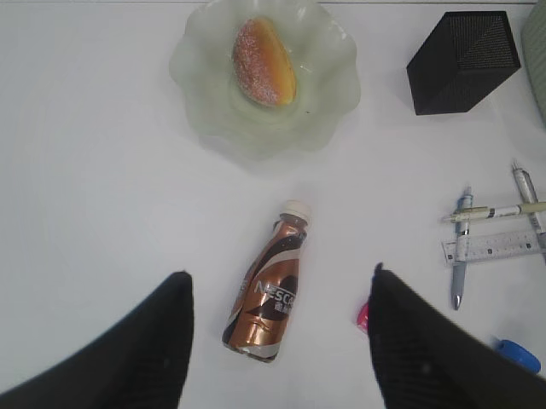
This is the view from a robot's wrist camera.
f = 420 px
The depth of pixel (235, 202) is 49.1 centimetres.
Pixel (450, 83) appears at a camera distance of 46.6 centimetres.
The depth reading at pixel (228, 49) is 52.6 centimetres.
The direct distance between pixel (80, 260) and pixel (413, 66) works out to 46.1 centimetres.
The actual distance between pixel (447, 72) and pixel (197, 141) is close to 29.4 centimetres.
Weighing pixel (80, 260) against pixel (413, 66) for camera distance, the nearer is pixel (80, 260).
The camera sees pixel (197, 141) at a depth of 50.7 centimetres.
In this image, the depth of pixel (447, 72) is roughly 46.3 centimetres.
